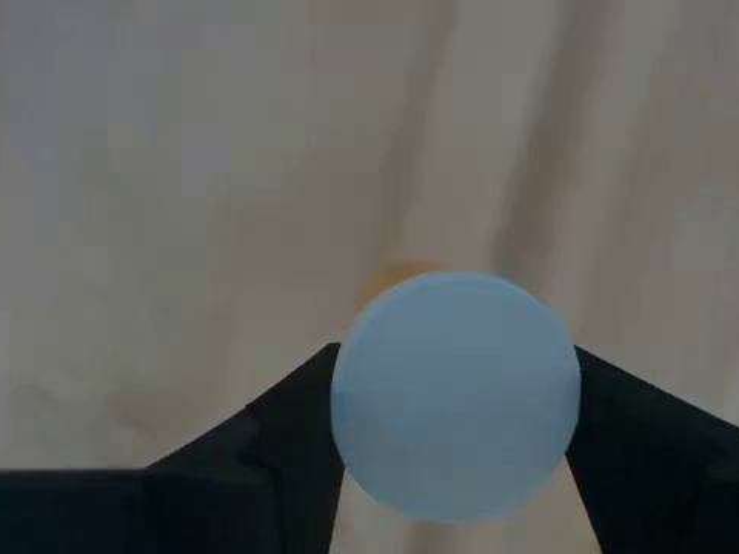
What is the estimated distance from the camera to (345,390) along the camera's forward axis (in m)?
0.083

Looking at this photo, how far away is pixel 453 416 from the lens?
83 mm

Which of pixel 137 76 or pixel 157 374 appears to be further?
pixel 157 374

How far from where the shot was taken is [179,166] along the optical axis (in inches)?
7.11

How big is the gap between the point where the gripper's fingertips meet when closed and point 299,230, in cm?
10.0

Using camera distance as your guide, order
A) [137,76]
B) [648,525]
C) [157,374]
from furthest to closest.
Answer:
[157,374] > [137,76] > [648,525]

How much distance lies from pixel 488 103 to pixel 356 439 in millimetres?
146

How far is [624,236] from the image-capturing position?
202 mm

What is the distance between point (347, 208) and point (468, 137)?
0.053m

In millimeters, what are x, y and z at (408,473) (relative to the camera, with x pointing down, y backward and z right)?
(33, -84, 7)

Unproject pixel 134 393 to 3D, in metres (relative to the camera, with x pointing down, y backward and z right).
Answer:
(0.044, -0.196, -0.089)

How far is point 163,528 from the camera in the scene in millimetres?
40

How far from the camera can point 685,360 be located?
21.7cm

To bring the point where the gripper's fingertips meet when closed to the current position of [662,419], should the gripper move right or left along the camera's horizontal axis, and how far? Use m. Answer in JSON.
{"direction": "right", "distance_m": 0.023}

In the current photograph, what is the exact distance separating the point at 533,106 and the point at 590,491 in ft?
0.487

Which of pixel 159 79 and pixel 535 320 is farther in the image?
pixel 159 79

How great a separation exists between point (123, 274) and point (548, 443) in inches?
6.31

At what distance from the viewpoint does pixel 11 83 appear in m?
0.171

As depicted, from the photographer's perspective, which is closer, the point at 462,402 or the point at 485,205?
the point at 462,402

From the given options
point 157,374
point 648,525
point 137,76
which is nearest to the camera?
point 648,525

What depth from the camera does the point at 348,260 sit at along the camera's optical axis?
0.634 ft

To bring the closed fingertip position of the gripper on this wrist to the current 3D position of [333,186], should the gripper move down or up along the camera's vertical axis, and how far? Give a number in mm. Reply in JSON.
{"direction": "up", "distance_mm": 53}

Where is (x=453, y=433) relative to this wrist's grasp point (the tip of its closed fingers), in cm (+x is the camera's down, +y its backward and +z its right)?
(0.6, 2.5, -0.4)

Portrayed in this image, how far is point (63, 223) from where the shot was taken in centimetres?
18.1

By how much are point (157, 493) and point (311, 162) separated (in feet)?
0.515

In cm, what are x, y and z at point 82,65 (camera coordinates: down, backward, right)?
(-7.0, -17.1, -9.4)

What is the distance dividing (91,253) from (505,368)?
0.160 meters
